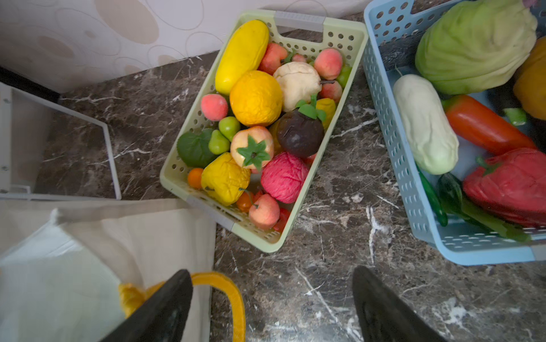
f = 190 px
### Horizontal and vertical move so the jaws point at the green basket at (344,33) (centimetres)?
10 cm to the right; 12 cm up

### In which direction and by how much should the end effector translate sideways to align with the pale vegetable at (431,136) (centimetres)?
19 cm to the right

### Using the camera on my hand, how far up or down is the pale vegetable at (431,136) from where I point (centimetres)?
2 cm up

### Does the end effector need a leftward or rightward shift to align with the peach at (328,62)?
right

